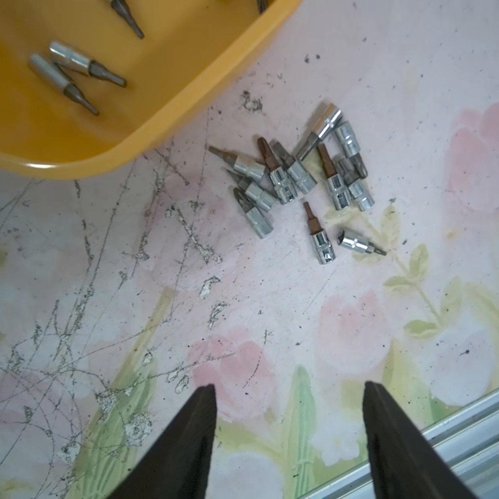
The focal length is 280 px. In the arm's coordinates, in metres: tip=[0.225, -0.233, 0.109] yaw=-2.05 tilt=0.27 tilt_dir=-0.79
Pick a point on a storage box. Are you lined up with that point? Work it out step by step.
Storage box: at (42, 166)
Spot straight below the gripper: (277, 290)
Error right in the picture ≈ -0.085 m
Error up in the picture ≈ 0.073 m
Picture right, in the arm's axes = (cos(yaw), sin(yaw)) = (cos(-2.05), sin(-2.05)) = (-0.461, -0.887)
Picture up, in the arm's axes = (-sin(yaw), cos(yaw)) = (0.887, -0.461)
Move = error right × picture right + error up × picture up = -0.085 × (-0.461, -0.887) + 0.073 × (0.887, -0.461) = (0.104, 0.042) m
New position = tip + move = (0.225, -0.233) + (0.104, 0.042) = (0.329, -0.191) m
Length of the move = √(0.104² + 0.042²) = 0.112 m
Lined up (within 0.02 m)? 0.112 ≥ 0.02, so no
